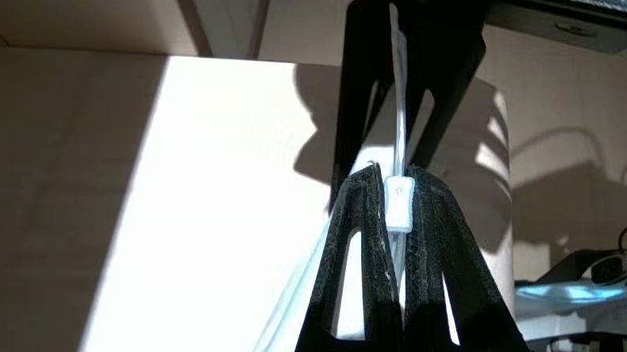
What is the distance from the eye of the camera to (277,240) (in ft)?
0.874

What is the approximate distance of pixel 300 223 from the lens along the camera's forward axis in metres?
0.270

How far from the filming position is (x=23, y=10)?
314 mm

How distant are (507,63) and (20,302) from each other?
115.6 centimetres

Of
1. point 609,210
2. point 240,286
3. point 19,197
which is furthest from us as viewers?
point 609,210

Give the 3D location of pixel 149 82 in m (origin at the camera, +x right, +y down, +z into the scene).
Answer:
(-0.097, -0.056, 0.321)

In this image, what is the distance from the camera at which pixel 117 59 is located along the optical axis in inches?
13.07

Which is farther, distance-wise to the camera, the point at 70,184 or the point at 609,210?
the point at 609,210

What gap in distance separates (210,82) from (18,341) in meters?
0.169

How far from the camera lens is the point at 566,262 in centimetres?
77.0

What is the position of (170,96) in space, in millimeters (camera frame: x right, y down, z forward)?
(-83, -47, 315)

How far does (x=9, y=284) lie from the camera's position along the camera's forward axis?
0.269 metres

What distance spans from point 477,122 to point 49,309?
246 millimetres

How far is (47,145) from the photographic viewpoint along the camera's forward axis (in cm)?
30.6

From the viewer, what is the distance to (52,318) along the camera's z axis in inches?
10.16

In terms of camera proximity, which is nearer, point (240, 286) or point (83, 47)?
point (240, 286)

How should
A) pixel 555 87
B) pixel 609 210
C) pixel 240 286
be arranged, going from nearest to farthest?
pixel 240 286 → pixel 609 210 → pixel 555 87

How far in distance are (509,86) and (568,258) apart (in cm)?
52.1

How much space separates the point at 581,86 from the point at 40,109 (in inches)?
45.49

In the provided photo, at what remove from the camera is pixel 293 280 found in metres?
0.256

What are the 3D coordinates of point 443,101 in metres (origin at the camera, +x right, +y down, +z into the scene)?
(0.036, -0.020, 0.141)

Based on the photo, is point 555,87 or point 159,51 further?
point 555,87
